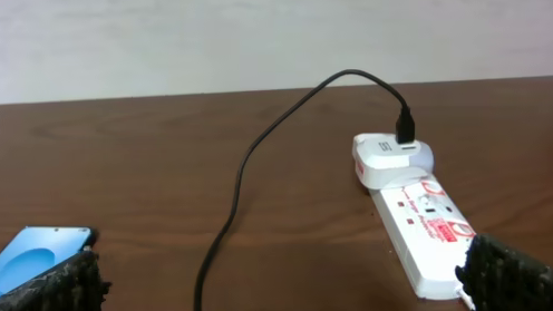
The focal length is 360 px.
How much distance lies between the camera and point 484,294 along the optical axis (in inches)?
3.28

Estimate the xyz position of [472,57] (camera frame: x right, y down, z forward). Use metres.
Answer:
(0.328, -0.165, 0.602)

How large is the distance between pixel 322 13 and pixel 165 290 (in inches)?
17.68

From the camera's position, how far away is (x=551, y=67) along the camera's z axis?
2.031 ft

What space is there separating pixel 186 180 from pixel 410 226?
0.240m

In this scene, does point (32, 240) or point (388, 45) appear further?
point (388, 45)

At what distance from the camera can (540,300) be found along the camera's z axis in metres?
0.069

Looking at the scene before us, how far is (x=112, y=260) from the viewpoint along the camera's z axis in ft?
1.025

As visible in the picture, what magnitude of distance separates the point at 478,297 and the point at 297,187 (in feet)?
1.002

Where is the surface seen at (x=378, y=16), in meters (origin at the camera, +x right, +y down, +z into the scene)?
(0.159, -0.217, 0.558)

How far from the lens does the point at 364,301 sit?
0.891 ft

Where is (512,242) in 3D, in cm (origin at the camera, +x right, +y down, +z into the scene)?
(20.5, 7.5, 31.6)

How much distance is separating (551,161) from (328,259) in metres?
0.303

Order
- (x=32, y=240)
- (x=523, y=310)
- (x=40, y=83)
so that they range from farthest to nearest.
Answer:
(x=40, y=83), (x=32, y=240), (x=523, y=310)

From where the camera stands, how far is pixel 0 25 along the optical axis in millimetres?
533

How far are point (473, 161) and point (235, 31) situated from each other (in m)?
0.380

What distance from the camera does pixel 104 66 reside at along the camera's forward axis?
22.69 inches

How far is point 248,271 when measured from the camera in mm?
299

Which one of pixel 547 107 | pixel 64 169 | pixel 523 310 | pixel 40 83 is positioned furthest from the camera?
pixel 40 83

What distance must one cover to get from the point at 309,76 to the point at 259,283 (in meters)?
0.401

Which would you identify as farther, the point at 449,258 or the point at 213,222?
the point at 213,222

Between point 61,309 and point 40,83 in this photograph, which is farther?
point 40,83

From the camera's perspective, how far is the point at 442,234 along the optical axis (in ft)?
0.955
